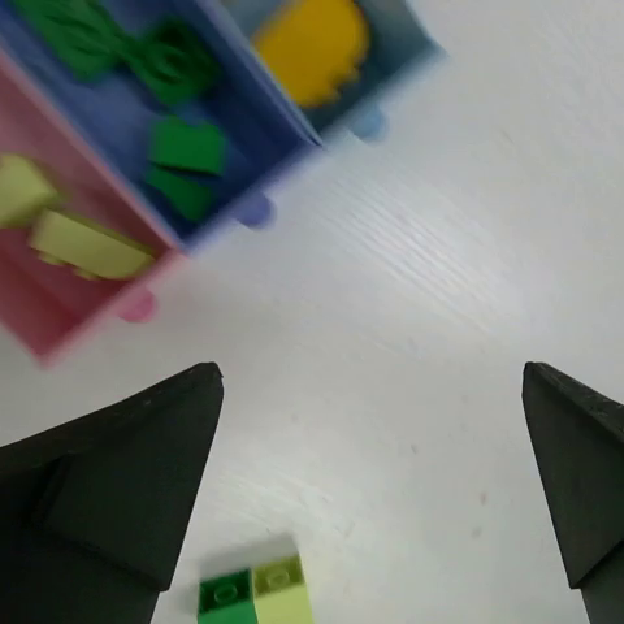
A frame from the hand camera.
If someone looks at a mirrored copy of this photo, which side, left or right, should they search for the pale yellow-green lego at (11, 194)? right
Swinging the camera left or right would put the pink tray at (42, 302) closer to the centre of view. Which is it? left
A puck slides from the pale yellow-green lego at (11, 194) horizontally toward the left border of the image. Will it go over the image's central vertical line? no
